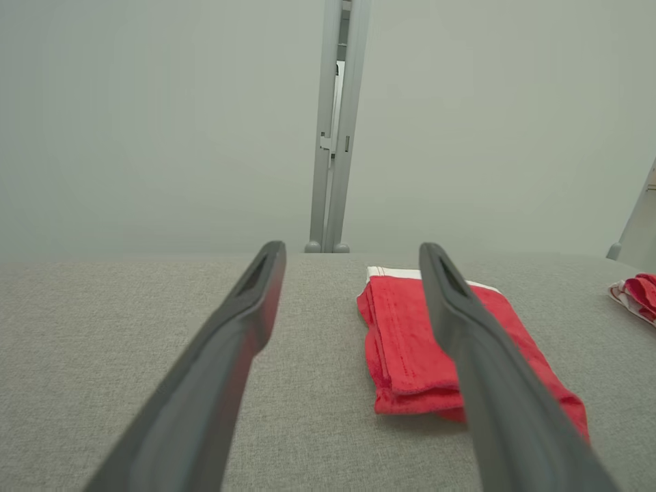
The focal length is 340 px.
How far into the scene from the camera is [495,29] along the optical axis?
68.0cm

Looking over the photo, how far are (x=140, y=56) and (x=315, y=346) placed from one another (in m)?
0.63

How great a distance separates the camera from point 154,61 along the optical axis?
0.61 metres

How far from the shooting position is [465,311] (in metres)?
0.08

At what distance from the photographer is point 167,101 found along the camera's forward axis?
64.6 cm

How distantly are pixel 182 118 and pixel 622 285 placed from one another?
0.79 meters

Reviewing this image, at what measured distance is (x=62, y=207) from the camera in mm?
695

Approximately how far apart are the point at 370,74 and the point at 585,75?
0.55 m

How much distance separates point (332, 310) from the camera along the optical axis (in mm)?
363

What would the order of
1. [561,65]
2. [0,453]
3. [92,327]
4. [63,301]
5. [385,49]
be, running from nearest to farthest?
[0,453]
[92,327]
[63,301]
[385,49]
[561,65]

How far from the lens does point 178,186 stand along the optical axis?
71.9cm

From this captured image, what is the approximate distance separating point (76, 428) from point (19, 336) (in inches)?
5.27

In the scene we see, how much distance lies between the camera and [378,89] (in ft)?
2.27

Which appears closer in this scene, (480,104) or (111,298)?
(111,298)

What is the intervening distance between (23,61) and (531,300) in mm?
910

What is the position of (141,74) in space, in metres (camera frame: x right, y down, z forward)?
(-0.350, -0.321, 0.618)

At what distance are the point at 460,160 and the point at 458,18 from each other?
0.31 meters

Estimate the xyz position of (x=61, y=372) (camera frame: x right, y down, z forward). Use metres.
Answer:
(-0.210, 0.100, 0.267)

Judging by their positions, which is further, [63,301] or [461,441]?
[63,301]

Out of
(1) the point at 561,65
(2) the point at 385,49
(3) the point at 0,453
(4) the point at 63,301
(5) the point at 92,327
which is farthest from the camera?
(1) the point at 561,65

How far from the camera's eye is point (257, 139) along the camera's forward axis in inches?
27.81

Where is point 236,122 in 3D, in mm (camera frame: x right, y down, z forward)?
(-188, -255, 685)

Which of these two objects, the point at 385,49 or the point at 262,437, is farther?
the point at 385,49
